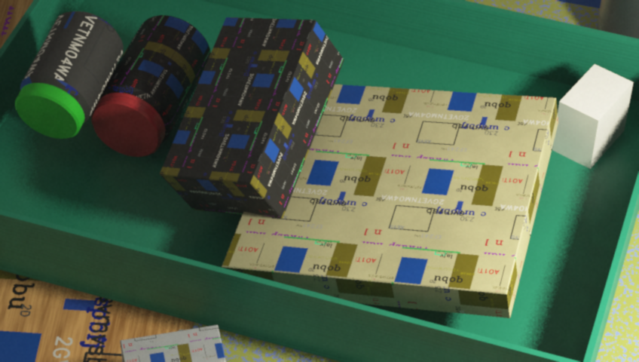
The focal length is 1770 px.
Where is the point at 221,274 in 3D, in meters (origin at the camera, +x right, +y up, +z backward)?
(-0.081, -0.077, -1.463)

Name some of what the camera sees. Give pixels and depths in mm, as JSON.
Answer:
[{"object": "block", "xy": [592, 115], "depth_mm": 1610}, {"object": "box", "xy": [410, 201], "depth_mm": 1520}]

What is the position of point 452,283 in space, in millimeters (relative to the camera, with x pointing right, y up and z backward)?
(109, -83, -1447)

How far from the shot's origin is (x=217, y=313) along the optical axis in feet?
4.930

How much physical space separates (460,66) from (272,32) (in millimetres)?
255

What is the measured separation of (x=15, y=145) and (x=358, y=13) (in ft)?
1.186

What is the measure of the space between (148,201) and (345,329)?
0.256 metres

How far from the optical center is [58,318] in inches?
60.02

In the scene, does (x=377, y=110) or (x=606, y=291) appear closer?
(x=606, y=291)

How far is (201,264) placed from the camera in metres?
1.468

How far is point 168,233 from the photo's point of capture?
62.56 inches

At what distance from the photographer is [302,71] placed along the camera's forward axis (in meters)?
1.540

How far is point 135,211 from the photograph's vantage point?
1.607 m

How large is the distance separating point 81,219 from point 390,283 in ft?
1.022

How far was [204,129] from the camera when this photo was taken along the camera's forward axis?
5.052ft

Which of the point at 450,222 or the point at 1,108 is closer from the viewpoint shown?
the point at 450,222

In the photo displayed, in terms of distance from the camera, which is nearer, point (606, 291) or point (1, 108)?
point (606, 291)

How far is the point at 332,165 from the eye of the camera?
61.68 inches
